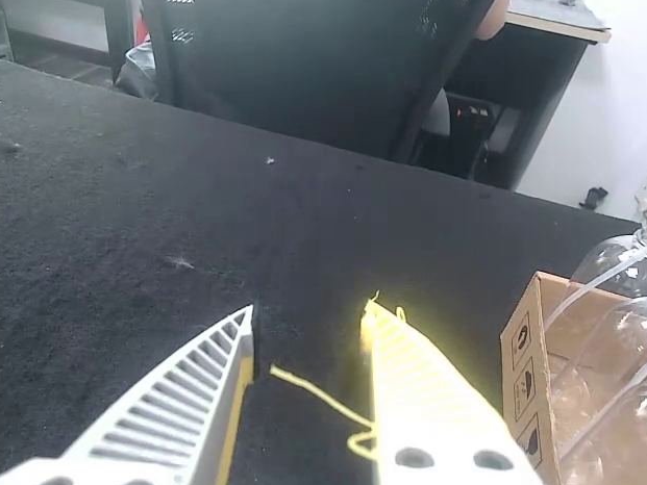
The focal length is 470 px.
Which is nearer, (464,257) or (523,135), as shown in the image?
(464,257)

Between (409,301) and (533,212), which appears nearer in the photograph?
(409,301)

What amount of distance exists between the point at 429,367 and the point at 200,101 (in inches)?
28.12

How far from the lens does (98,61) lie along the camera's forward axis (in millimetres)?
1991

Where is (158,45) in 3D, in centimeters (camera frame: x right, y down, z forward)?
(-24.8, -29.8, 70.8)

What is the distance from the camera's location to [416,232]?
368 mm

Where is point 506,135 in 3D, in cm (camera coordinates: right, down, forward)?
(58.9, -34.4, 154.6)

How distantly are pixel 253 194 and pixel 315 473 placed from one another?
222 mm

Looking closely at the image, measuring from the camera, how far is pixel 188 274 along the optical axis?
0.29 meters

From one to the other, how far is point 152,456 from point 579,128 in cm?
171.7

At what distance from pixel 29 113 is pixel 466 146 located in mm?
1286

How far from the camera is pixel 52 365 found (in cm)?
22.8

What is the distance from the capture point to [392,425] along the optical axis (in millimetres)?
88

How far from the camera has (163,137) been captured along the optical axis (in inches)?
16.66

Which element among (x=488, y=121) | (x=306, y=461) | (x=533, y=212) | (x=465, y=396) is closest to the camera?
(x=465, y=396)

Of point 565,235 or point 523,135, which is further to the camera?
point 523,135

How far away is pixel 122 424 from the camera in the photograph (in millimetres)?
86

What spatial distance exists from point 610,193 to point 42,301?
171.1 centimetres

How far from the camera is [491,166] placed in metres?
1.61

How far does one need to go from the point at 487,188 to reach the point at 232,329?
14.62 inches

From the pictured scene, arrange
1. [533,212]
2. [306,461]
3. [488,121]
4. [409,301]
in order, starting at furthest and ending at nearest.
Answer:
[488,121] > [533,212] > [409,301] > [306,461]

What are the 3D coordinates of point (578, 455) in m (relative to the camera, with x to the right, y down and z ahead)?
(0.123, 0.103, 0.235)

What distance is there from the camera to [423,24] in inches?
23.44
